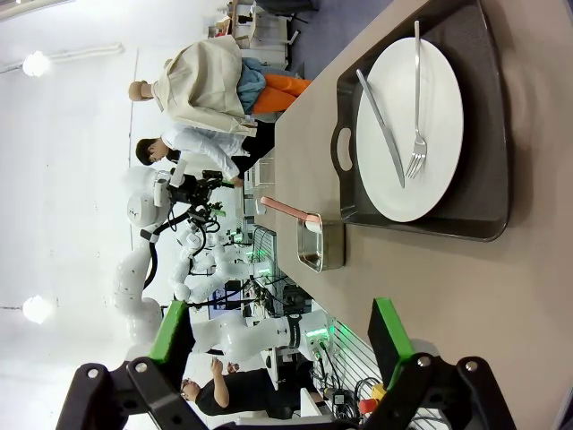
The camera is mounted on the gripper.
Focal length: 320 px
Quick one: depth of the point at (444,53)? 34.2 centimetres
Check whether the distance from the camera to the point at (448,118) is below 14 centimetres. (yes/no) no
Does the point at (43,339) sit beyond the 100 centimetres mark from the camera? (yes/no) yes
